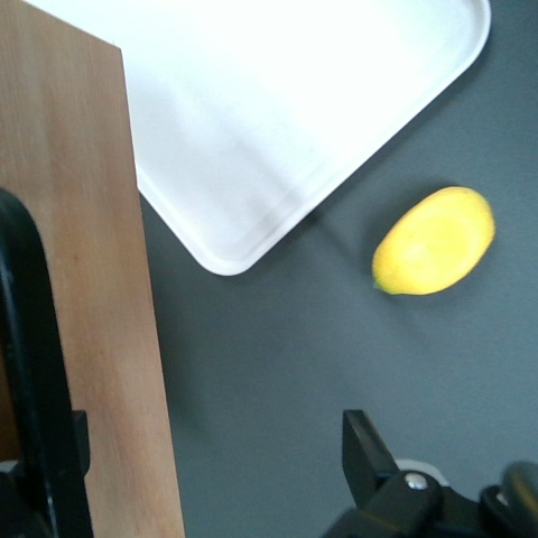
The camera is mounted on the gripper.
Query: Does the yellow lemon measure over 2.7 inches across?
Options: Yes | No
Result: No
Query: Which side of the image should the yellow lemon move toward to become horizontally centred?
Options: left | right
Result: left
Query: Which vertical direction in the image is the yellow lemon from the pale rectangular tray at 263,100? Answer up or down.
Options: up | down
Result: down
